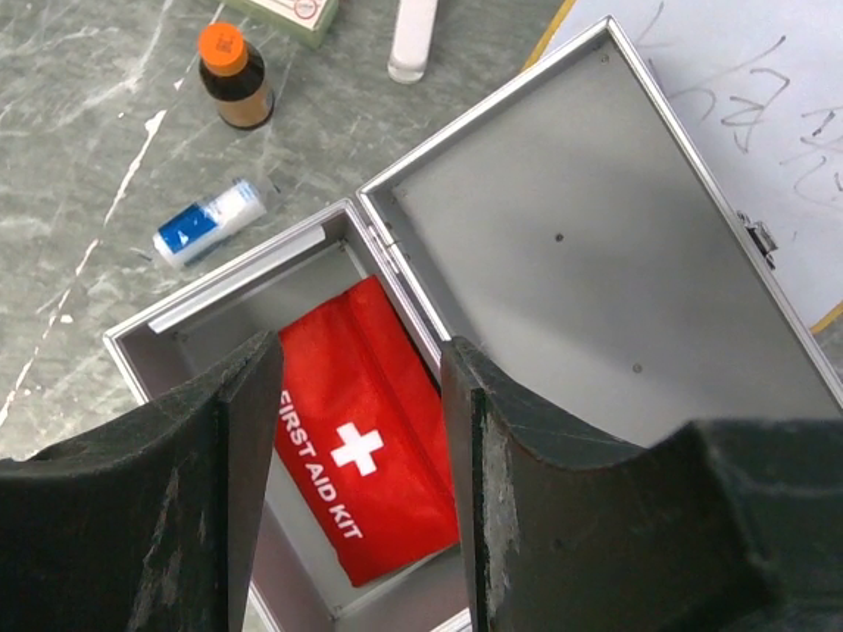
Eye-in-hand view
Prompt: The gripper needs to line up with the orange cap at x=222, y=50; what side-to-side move does that take? In inches, please. A rough figure will do.
Response: left: 4

Prompt: What's the left-right separation from the fingertips to the whiteboard at x=730, y=11? In inches, please. A rough figure will do.
Response: right: 9

Prompt: What is the fingertip distance to the red first-aid pouch at x=361, y=444? In inches, please. A rough figure will do. Digits only.
Response: 10

Prompt: Quick check: fingertips to the whiteboard at x=730, y=11, along the approach axis, how far? In inches, please. A rough figure will do. Digits only.
Response: 11

Prompt: I'd like the distance from the camera to the orange cap at x=222, y=50. In inches, please. A rough figure will do. Digits only.
Response: 14

